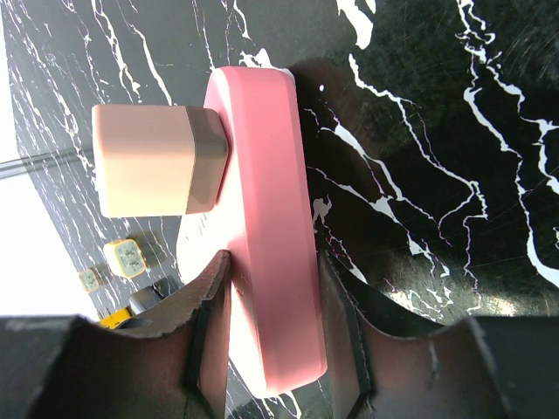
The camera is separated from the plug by 0.117 metres.
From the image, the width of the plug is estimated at 0.044 metres.
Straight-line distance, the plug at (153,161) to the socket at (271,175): 0.041 metres.
